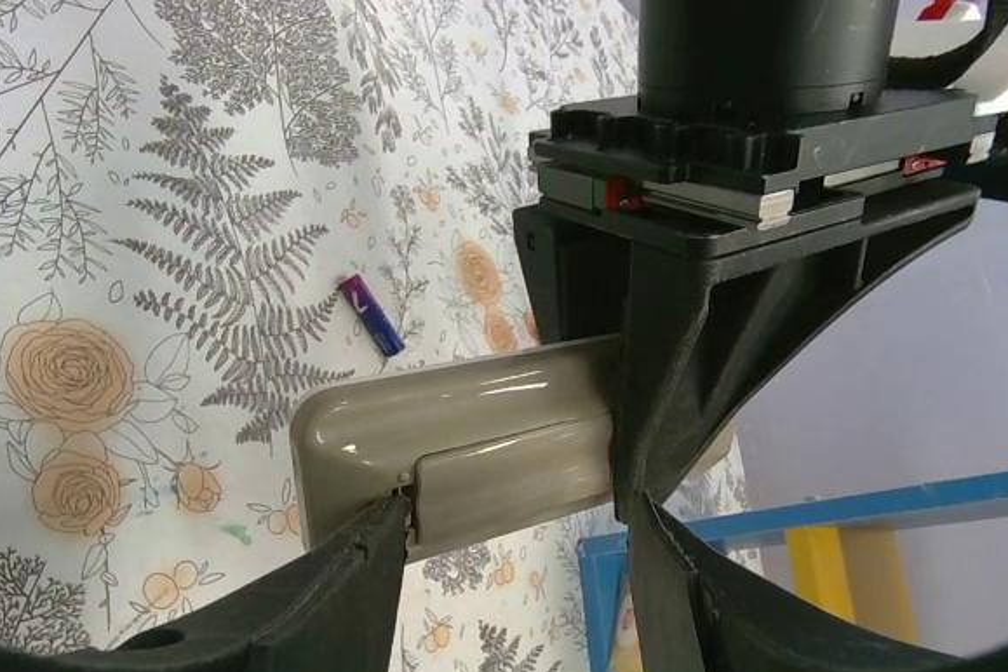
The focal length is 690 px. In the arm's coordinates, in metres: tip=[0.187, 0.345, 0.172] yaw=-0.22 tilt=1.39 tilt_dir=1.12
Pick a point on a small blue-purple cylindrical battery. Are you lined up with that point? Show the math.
Small blue-purple cylindrical battery: at (354, 288)
Spot straight below the gripper: (475, 523)
Offset right in the picture ≈ 0.049 m, ignoring height (the point only appears left of the landing spot because of the viewpoint)
Offset up in the picture ≈ 0.148 m
Picture right, in the arm's axes = (cos(yaw), sin(yaw)) = (cos(-0.22), sin(-0.22)) = (0.976, -0.218)
Picture up, in the arm's axes = (-sin(yaw), cos(yaw)) = (0.218, 0.976)
Move = offset right * picture right + offset up * picture up = 0.049 * (0.976, -0.218) + 0.148 * (0.218, 0.976) = (0.080, 0.134) m
New position = tip + move = (0.187, 0.345) + (0.080, 0.134) = (0.267, 0.479) m
Distance to move = sqrt(0.080^2 + 0.134^2) = 0.156 m
Lined up (within 0.02 m)? 0.156 >= 0.02, so no
